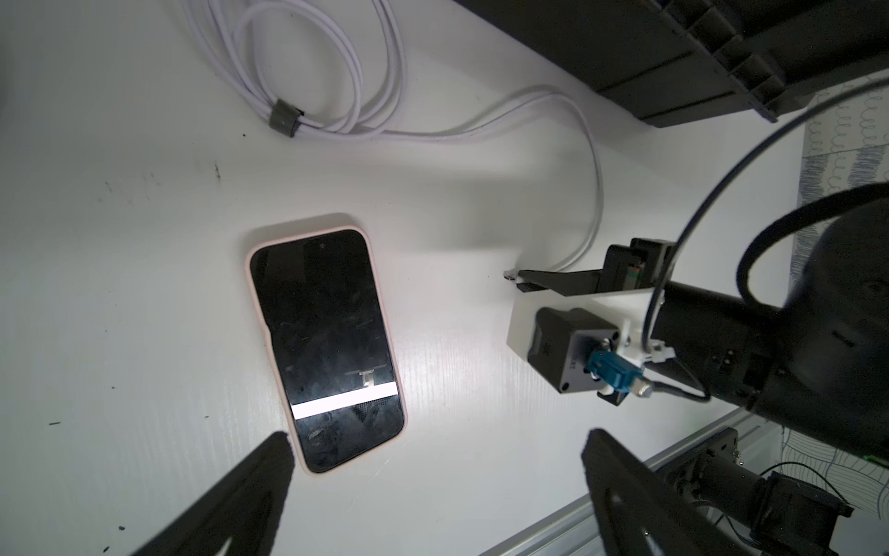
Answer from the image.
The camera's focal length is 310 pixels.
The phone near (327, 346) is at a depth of 20.3 cm.
